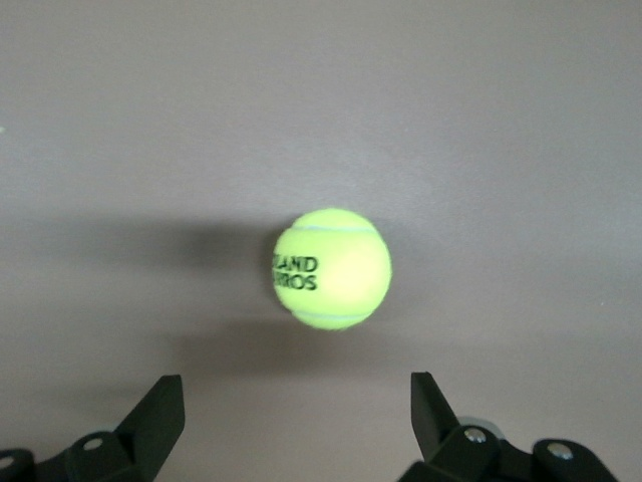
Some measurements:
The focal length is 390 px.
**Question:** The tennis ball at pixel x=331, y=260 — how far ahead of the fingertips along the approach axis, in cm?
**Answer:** Something like 3.6 centimetres.

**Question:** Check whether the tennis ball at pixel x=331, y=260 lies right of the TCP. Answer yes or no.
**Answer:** yes

